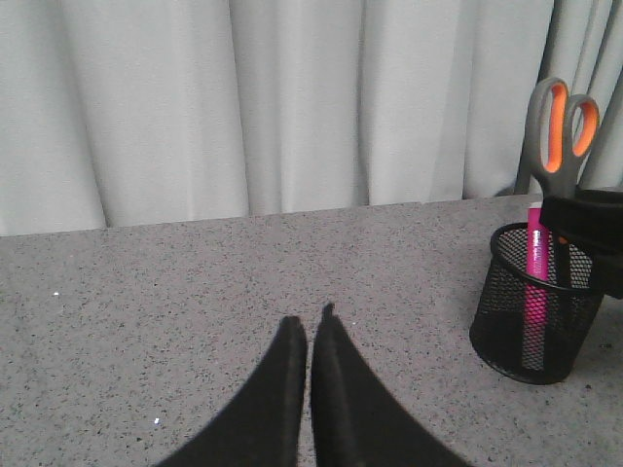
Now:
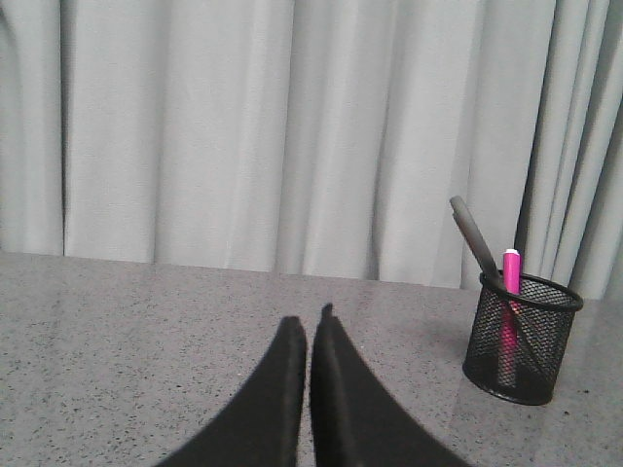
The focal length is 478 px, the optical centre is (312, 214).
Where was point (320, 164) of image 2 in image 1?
[285, 83]
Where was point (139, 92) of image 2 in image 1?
[24, 22]
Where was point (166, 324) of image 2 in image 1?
[123, 331]
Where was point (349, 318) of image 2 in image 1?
[339, 277]
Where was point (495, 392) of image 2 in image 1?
[507, 371]
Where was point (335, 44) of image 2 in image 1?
out of view
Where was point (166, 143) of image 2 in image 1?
[83, 80]
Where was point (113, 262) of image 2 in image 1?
[56, 235]
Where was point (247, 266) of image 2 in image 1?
[216, 214]
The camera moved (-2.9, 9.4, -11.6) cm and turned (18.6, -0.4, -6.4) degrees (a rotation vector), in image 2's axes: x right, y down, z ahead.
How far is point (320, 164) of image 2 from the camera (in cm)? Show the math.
Same point in image 1: (285, 83)
Lens distortion: small
Corrected for the turn = (285, 83) rotated by (-18.6, 0.4, 6.4) degrees = (295, 239)
Parallax in y = 239 - 164 = 75 px
Pixels from centre = 239 - 214 = 25 px
Depth = (focal length · move down - pixels from centre · move ahead) / parallax = (478 · 9.4 - 25 · (-11.6)) / 75 = (4493.2 - (-290)) / 75 = 4783.2 / 75 = 63.8 cm
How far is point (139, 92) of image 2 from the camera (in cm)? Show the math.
Same point in image 1: (24, 22)
Lens distortion: small
Corrected for the turn = (24, 22) rotated by (-18.6, 0.4, 6.4) degrees = (64, 159)
Parallax in x = 64 - 139 = -75 px
Pixels from centre = 64 - 312 = -248 px
Depth = (focal length · move right - pixels from centre · move ahead) / parallax = (478 · (-2.9) - (-248) · (-11.6)) / (-75) = (-1386.2 - 2876.8) / (-75) = -4263 / (-75) = 56.8 cm
